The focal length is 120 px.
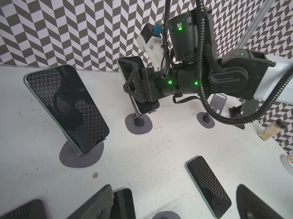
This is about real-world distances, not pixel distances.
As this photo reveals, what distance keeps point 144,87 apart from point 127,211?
0.244 m

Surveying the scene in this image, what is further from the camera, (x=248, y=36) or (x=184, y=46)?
(x=248, y=36)

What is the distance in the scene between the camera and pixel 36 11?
43.4cm

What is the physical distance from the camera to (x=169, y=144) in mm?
382

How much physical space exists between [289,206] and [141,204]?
19.29 inches

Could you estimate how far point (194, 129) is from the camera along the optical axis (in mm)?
444

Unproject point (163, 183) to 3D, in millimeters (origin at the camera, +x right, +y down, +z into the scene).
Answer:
(45, 178, 301)

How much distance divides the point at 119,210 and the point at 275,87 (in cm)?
33.4

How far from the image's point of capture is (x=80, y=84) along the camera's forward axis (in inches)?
10.81

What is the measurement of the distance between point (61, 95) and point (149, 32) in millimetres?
203

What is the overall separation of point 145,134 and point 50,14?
41.7 cm

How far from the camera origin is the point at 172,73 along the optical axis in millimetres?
250

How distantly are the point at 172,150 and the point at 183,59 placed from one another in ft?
0.842

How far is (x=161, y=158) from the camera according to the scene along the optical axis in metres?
0.346

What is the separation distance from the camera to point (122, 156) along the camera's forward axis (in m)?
0.334

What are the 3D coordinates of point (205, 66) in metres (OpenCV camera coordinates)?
(0.099, -0.066, 0.195)

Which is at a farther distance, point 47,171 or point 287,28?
point 287,28

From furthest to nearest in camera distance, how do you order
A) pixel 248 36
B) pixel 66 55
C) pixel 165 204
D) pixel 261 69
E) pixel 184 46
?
1. pixel 248 36
2. pixel 66 55
3. pixel 165 204
4. pixel 184 46
5. pixel 261 69

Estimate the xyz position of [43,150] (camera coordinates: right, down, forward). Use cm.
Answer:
(-21.9, 8.7, 31.9)

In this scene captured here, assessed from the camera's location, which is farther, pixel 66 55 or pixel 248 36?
pixel 248 36

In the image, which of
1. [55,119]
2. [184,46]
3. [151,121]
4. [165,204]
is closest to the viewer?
[184,46]

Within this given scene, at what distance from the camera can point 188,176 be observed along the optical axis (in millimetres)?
321

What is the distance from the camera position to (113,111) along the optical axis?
1.417 feet
